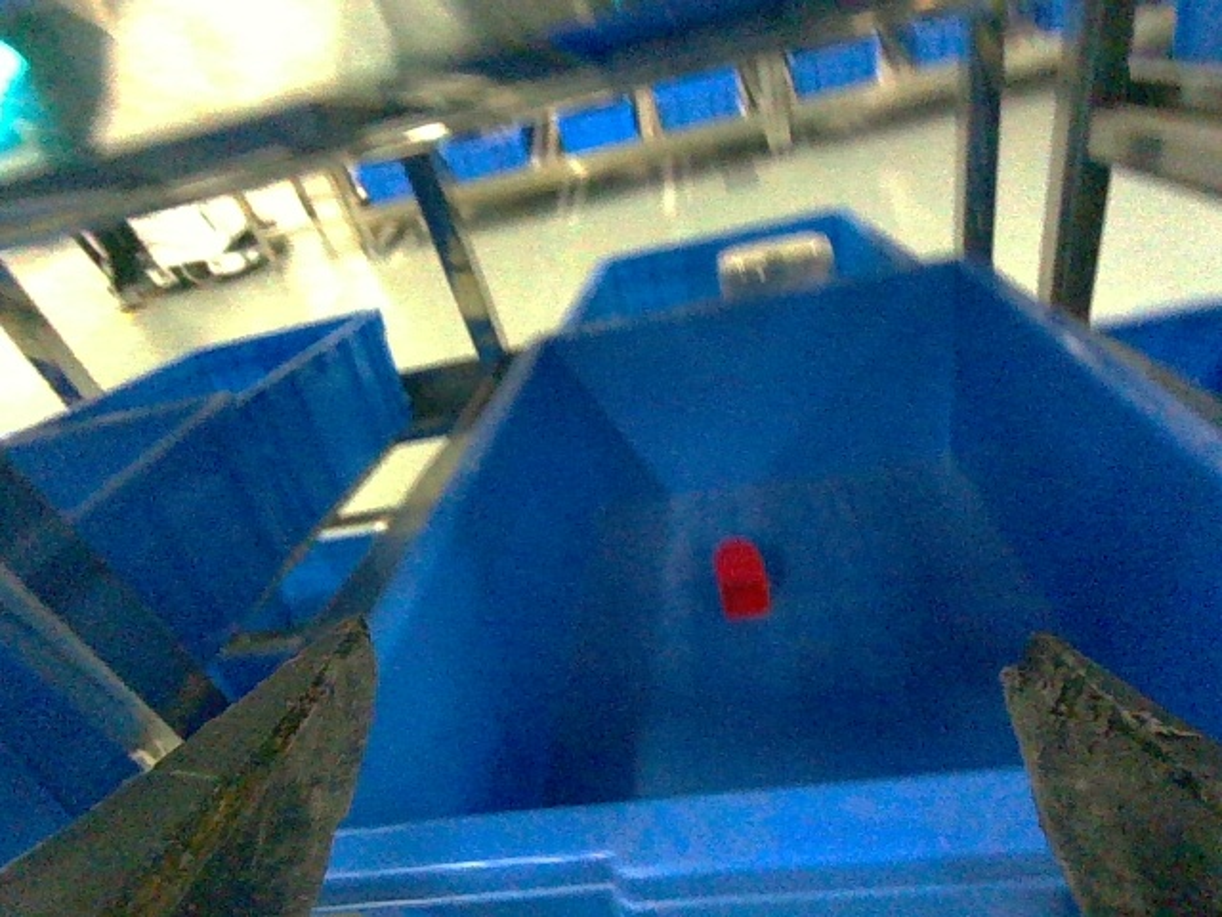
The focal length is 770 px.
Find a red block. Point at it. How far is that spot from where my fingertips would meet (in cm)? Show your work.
Where the fingertips would meet: pixel (692, 645), depth ≈ 10.1 cm
Red block: pixel (743, 577), depth ≈ 52.2 cm
Forward = object depth − fingertip depth = 52.2 − 10.1 = 42.1 cm
Right of the fingertips ≈ 7.2 cm
Down from the fingertips ≈ 4.9 cm
Straight-line distance = √(forward² + right² + down²) = √(42.1² + 7.2² + 4.9²) = 43.0 cm
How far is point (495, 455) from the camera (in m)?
0.467
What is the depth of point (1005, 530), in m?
0.539
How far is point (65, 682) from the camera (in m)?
0.363
